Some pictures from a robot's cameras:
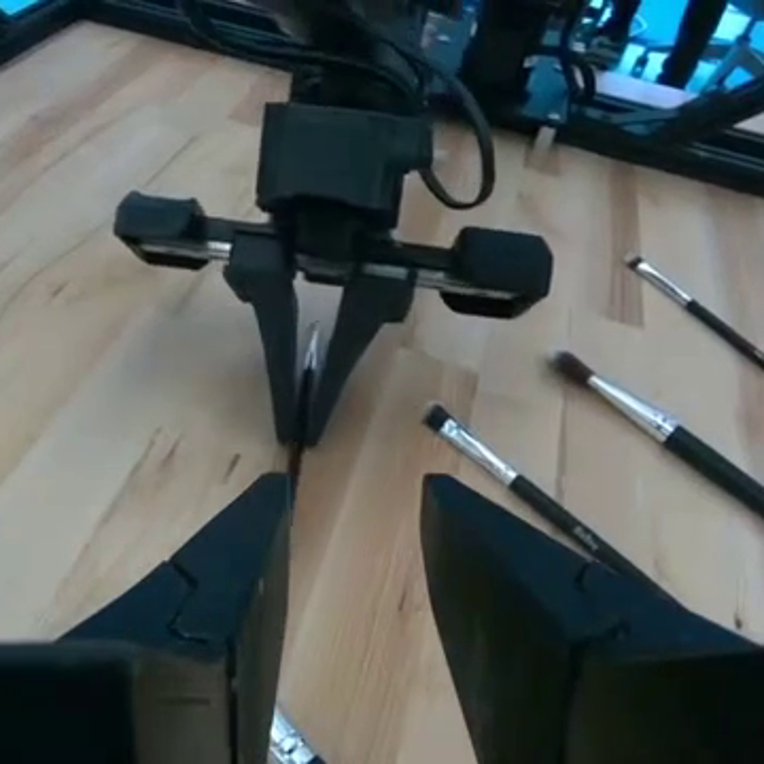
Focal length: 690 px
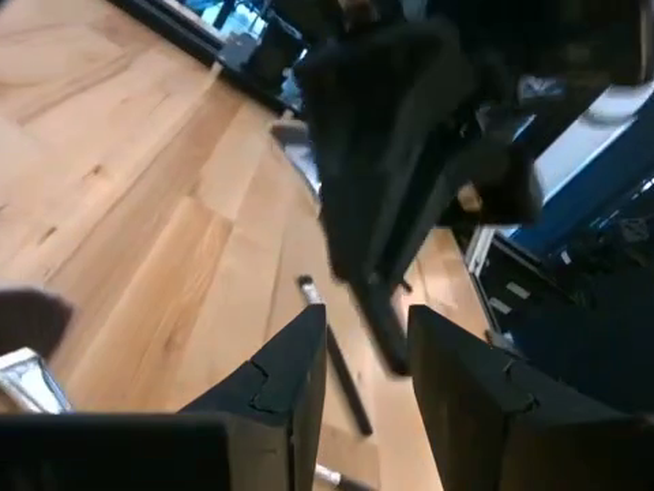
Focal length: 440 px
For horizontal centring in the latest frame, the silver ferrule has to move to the right.
